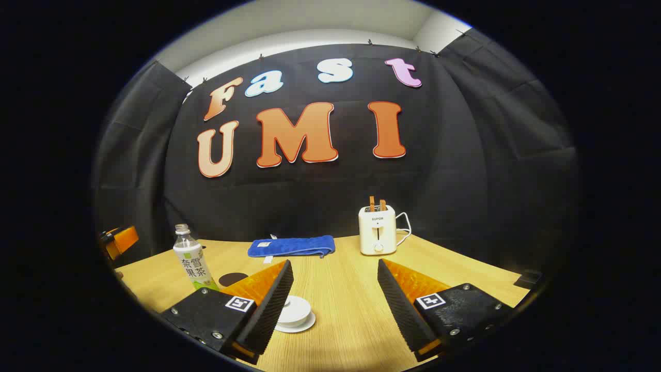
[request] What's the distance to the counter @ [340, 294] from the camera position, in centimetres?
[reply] 29.7 centimetres
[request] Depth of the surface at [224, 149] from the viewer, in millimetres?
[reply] 700 millimetres
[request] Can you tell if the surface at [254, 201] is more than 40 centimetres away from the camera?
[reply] yep
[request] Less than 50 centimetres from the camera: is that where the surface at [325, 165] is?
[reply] nope
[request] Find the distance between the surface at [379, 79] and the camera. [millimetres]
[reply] 723 millimetres
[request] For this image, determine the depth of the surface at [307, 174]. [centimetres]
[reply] 74.8 centimetres
